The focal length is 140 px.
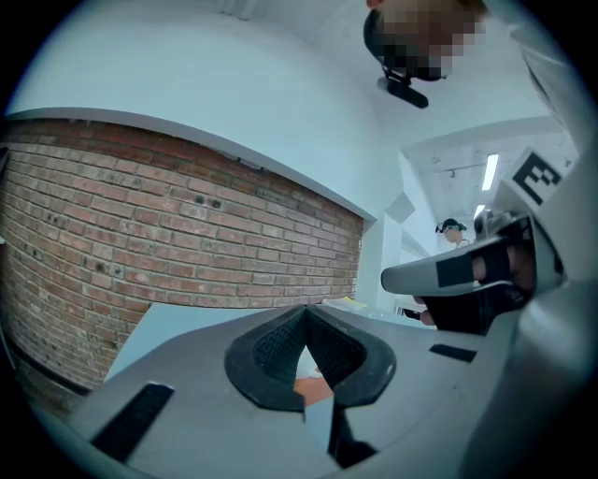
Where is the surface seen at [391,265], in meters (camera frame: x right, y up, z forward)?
(0.728, -0.214, 1.027)

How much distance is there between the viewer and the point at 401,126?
986 millimetres

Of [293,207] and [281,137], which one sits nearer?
[281,137]

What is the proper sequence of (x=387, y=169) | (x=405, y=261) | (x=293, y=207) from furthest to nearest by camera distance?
(x=405, y=261) > (x=387, y=169) > (x=293, y=207)

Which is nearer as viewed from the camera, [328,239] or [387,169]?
[328,239]

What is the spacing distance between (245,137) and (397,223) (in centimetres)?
129.2

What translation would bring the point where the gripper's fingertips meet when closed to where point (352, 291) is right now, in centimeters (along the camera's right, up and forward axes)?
(39.5, -36.0, 92.7)

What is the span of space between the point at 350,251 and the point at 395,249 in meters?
0.44

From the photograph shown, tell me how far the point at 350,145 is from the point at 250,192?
74.5 cm

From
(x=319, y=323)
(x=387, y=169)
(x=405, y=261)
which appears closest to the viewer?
(x=319, y=323)

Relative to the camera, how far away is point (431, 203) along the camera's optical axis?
2.90m

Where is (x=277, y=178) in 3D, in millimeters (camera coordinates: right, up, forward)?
(-124, 309, 680)

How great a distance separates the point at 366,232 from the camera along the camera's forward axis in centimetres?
108.1

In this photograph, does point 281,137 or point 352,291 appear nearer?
point 281,137

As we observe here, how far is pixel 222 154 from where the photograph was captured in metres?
0.52

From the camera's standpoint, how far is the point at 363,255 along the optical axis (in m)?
1.07

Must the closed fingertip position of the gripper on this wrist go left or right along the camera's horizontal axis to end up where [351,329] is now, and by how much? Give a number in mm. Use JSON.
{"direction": "right", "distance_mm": 21}

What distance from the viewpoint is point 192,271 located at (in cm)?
46.5

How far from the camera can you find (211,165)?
500 millimetres

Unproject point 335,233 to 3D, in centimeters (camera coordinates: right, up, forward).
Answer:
(23.0, 3.6, 92.4)

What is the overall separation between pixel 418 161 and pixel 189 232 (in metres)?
3.26

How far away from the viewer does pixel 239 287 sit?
1.876 feet

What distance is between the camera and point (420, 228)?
1.90 m

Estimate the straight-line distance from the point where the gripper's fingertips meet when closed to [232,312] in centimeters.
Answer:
56.2

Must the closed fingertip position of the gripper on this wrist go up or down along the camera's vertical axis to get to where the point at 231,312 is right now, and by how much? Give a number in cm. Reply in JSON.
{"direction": "down", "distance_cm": 25.3}

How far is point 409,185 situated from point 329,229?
0.83 metres

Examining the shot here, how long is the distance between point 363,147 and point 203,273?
1.30m
